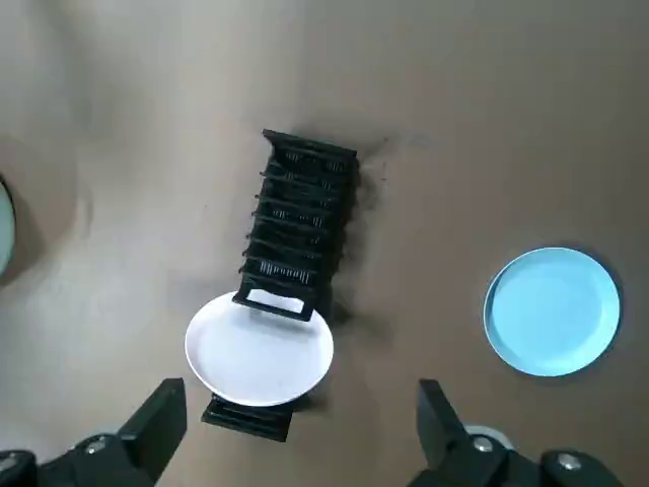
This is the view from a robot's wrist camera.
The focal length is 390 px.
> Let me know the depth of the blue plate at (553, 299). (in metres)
The estimated depth of the blue plate at (553, 299) from the camera is 0.557 m.
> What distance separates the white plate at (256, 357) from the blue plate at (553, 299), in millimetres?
The 3D distance between the white plate at (256, 357) and the blue plate at (553, 299) comes to 422 mm.
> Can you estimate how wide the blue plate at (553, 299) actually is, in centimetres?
The blue plate at (553, 299) is approximately 18.4 cm in width.
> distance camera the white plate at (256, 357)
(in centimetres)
In camera coordinates, the white plate at (256, 357) has a depth of 49.3 cm.
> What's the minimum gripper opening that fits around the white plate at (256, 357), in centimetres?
The white plate at (256, 357) measures 17.7 cm across.
